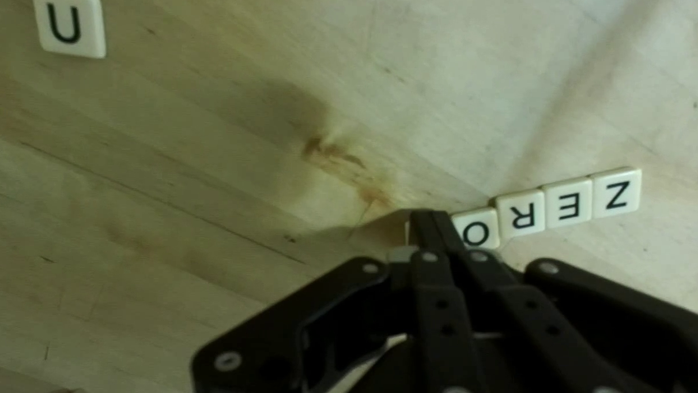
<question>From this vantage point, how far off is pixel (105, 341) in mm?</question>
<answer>198</answer>
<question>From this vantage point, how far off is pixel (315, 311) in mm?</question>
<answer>101</answer>
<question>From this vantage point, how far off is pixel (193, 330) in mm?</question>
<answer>196</answer>
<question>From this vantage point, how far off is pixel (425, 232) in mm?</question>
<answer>146</answer>
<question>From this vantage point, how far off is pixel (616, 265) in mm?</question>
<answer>187</answer>
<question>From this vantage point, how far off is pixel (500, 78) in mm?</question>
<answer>150</answer>
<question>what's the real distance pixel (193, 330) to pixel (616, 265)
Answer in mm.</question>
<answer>194</answer>
